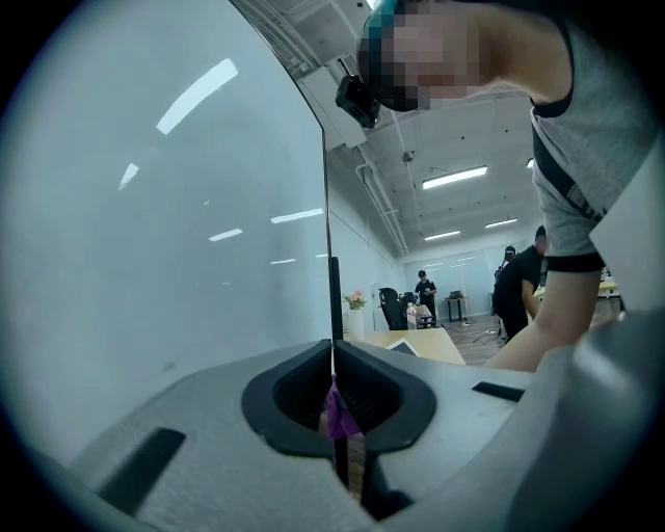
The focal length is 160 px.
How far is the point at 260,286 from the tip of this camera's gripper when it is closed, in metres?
0.126

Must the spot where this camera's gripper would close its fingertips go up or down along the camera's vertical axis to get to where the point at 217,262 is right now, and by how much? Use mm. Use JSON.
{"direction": "up", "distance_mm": 53}

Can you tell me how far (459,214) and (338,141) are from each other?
4.825 metres

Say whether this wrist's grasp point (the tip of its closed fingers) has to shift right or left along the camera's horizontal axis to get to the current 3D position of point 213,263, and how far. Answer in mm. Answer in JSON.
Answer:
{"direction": "left", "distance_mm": 125}

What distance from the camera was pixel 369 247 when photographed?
3.089 m

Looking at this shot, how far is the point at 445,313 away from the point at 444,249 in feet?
6.542

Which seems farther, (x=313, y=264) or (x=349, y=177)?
(x=349, y=177)

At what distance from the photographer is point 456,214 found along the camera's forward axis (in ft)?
13.851

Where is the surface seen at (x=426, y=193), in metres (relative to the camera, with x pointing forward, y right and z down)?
(3.622, 2.513, -1.821)

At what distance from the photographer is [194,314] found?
0.106 m

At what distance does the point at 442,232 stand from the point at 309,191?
553.0 centimetres

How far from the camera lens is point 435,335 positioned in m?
0.888

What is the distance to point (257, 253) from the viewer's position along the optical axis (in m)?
0.189

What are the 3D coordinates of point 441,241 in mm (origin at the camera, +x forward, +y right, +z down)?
(4437, 3502, -651)

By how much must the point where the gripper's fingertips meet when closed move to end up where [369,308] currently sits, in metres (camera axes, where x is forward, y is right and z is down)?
(2.427, 0.614, 0.730)

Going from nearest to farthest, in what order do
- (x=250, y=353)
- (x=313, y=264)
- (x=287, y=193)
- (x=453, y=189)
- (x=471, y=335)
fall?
(x=250, y=353) → (x=287, y=193) → (x=313, y=264) → (x=471, y=335) → (x=453, y=189)

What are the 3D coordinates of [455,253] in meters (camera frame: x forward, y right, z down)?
(4.200, 3.896, -0.276)

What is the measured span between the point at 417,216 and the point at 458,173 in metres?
2.489

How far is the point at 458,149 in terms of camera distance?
84.58 inches

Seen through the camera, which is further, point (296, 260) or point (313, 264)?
point (313, 264)

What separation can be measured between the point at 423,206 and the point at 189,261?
5.244 m

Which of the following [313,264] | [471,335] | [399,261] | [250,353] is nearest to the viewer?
[250,353]

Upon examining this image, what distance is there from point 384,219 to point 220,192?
3.646 metres

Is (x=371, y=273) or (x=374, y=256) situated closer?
(x=371, y=273)

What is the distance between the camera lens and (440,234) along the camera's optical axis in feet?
14.517

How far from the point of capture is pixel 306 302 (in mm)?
277

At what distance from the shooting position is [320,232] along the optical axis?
0.383 metres
